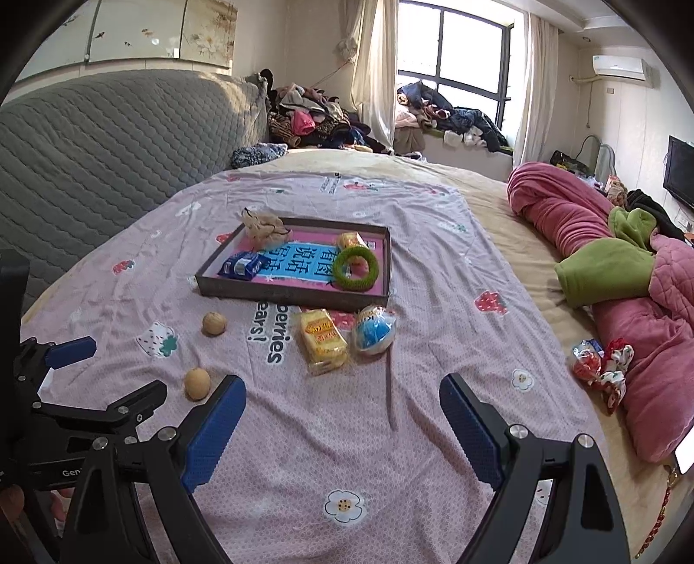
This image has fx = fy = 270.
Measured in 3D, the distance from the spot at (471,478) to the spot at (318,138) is 200.1 centimetres.
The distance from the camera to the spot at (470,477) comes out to 18.7 centimetres.
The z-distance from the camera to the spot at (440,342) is 32.7 centimetres.
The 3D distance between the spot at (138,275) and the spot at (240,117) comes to 125.8 centimetres.
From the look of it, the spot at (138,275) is 39.5 centimetres from the camera.
